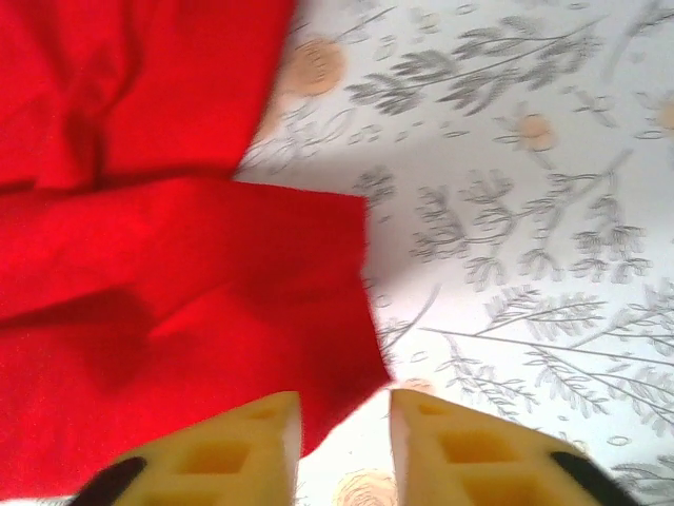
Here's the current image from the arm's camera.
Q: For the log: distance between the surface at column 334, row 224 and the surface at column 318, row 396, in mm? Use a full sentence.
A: The surface at column 318, row 396 lies at a distance from the surface at column 334, row 224 of about 74mm.
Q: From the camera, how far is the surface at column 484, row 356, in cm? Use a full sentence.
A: The surface at column 484, row 356 lies at roughly 18.4cm from the camera.
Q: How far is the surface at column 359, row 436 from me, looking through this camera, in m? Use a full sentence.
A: The distance from the camera to the surface at column 359, row 436 is 0.194m.
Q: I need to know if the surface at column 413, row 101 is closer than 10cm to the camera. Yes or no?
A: No.
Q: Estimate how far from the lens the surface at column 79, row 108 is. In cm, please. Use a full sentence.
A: The surface at column 79, row 108 has a depth from the camera of 20.0cm.
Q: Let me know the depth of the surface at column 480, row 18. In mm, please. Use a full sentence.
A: From the viewpoint of this photo, the surface at column 480, row 18 is 184mm away.
